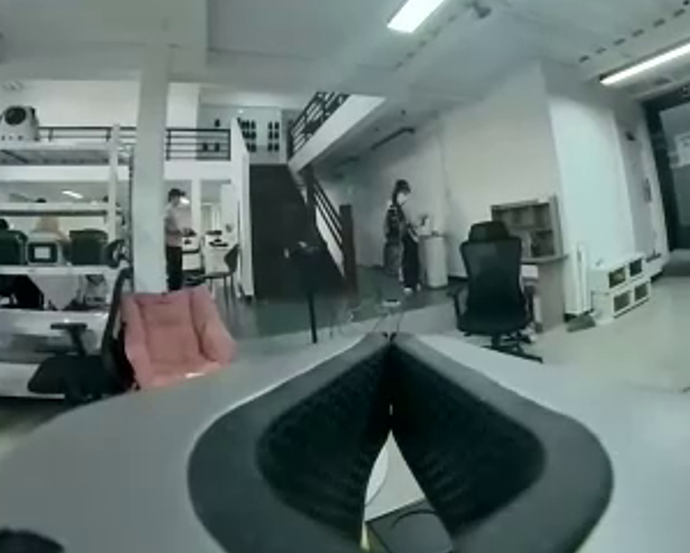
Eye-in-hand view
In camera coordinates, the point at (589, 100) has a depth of 3.19 m.
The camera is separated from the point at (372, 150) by 5.81 m.
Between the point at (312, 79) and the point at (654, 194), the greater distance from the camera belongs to the point at (654, 194).
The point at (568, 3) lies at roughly 1.86 m from the camera.
